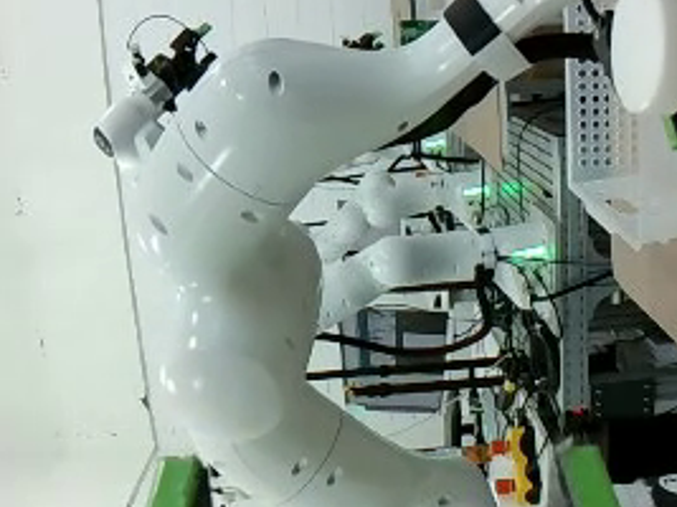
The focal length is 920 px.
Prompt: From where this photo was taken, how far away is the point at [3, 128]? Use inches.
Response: Estimated at 174.1 inches.

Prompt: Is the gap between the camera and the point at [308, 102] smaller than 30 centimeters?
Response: Nope

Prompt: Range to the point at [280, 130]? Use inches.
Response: 22.6 inches or so.

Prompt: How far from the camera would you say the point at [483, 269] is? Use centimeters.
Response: I'd estimate 198.4 centimeters.

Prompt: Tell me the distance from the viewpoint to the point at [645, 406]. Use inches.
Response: 77.1 inches from the camera.

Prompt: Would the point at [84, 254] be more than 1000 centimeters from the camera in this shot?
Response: Nope

